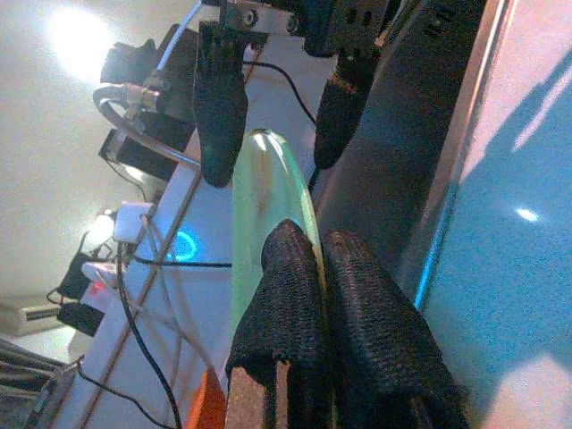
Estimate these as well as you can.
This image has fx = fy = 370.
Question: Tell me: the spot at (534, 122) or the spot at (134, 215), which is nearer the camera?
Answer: The spot at (534, 122) is nearer the lens.

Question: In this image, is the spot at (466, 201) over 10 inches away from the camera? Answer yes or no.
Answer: No.

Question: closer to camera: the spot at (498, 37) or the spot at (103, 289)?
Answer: The closer one is the spot at (498, 37).

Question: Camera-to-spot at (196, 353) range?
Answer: Its depth is about 21.8 inches.

